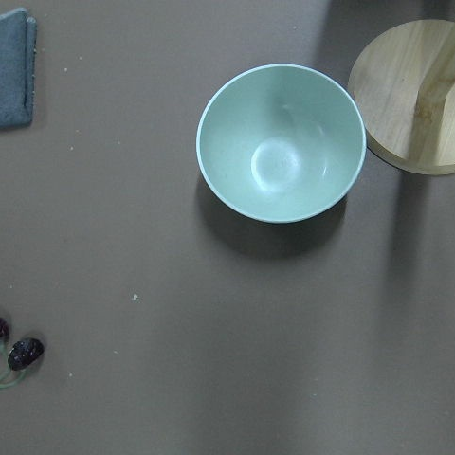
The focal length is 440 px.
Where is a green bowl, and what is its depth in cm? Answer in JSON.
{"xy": [281, 141], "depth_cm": 39.4}
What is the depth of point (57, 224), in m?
0.403
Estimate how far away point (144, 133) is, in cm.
41.6
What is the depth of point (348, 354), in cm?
36.2
